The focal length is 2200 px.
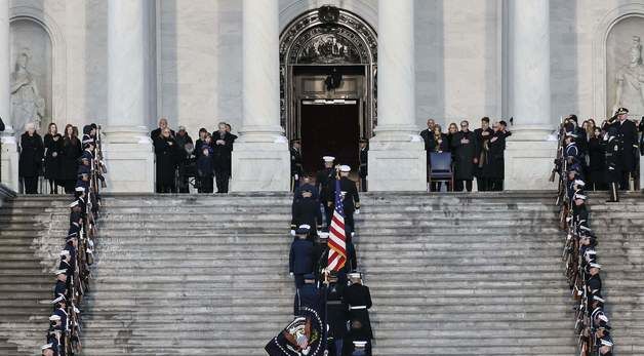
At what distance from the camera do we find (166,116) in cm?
6162

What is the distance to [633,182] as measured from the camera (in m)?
55.4

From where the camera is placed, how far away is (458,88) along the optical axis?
6203cm

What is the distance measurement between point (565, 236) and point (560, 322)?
3.85m

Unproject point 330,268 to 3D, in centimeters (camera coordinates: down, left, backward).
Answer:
(186, -18, -4544)

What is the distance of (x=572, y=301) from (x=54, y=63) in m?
20.2

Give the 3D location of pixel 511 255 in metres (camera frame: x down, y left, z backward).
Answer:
(1.74, -4.22, -49.12)

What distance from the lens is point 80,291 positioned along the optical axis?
47.1 m

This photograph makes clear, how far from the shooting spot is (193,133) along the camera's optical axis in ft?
202

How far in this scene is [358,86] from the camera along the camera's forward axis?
6359 cm

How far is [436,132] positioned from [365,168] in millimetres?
2368

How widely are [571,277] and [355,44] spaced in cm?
1734

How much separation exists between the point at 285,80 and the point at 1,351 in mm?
19026

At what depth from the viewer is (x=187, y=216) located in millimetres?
50906

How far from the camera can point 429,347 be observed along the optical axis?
45.6 metres

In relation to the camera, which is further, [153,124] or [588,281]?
[153,124]

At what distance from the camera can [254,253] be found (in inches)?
1934

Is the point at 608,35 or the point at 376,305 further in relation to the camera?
the point at 608,35

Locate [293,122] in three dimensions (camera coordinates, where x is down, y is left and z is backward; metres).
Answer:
(-1.58, 0.81, -62.97)

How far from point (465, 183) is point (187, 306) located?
46.8 feet

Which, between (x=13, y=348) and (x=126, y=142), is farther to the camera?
(x=126, y=142)
